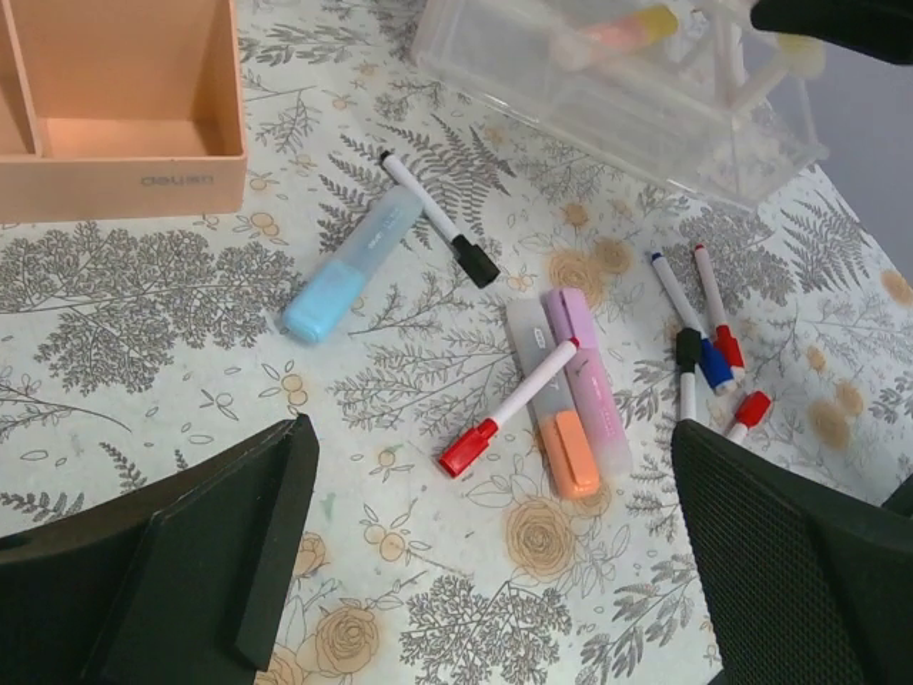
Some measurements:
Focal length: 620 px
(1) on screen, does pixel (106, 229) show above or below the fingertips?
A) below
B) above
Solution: B) above
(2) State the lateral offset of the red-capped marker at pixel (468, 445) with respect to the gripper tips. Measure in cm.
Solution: left by 1.3 centimetres
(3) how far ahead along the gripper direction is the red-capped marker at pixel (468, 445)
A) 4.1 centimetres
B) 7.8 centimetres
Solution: B) 7.8 centimetres
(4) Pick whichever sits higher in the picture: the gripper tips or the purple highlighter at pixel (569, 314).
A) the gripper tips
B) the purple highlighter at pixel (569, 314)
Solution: B) the purple highlighter at pixel (569, 314)
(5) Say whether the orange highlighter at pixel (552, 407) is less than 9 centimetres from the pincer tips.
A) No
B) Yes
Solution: A) No
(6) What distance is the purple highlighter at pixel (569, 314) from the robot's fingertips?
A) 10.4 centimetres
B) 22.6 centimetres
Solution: B) 22.6 centimetres
